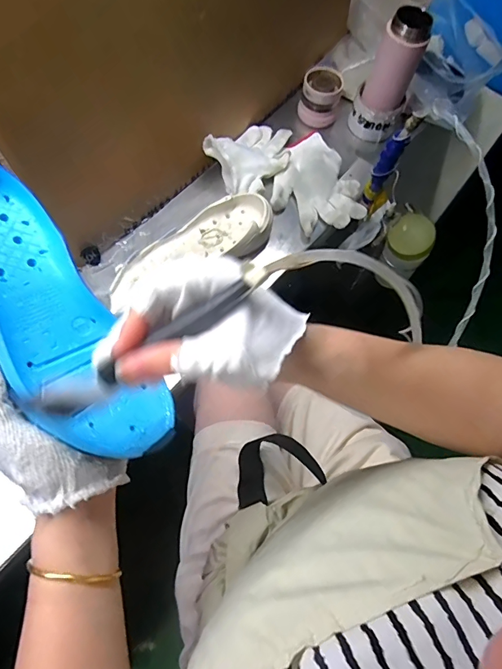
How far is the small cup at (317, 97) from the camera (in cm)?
71.8
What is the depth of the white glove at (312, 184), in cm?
66.0
